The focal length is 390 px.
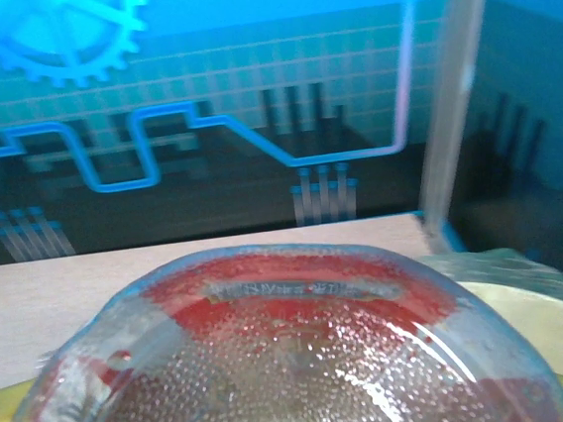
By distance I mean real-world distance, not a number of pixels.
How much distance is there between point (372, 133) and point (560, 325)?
19.78 inches

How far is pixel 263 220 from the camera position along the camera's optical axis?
2.686 feet

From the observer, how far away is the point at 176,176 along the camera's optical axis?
2.447 ft

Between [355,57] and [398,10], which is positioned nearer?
[398,10]

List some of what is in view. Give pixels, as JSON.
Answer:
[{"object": "clear dimpled bottle", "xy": [297, 374]}]

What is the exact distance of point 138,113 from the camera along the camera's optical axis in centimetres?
66.9

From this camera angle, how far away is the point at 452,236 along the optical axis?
2.488 feet

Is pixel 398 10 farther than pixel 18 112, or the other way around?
pixel 18 112

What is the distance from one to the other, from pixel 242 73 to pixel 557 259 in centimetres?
52.3

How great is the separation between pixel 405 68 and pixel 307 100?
171 millimetres

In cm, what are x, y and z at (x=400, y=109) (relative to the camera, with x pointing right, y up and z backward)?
(21.3, 18.1, -69.0)

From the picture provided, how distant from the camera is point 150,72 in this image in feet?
2.075

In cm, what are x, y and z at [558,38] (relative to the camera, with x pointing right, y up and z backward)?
(30.0, 18.8, -41.5)

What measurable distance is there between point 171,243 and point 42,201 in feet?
0.847

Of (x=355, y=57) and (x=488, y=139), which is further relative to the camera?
(x=355, y=57)

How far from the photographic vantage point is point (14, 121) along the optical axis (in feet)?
2.178

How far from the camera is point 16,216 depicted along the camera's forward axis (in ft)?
2.533

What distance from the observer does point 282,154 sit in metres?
0.731
